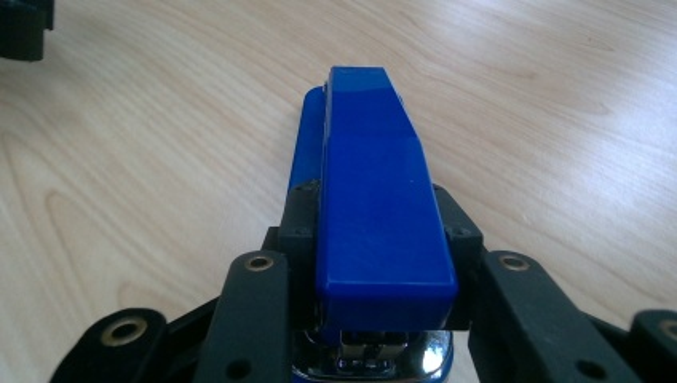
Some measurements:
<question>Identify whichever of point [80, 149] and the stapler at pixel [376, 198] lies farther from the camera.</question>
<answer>Point [80, 149] is the more distant one.</answer>
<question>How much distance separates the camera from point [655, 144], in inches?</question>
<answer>Approximately 6.8 inches.</answer>
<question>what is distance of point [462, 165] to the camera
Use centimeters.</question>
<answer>Point [462, 165] sits about 16.1 centimeters away.</answer>
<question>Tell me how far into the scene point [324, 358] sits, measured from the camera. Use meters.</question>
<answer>Point [324, 358] sits about 0.077 meters away.</answer>
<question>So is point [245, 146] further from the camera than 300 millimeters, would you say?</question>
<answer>no</answer>
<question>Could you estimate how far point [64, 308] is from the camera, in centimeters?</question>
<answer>About 11.8 centimeters from the camera.</answer>
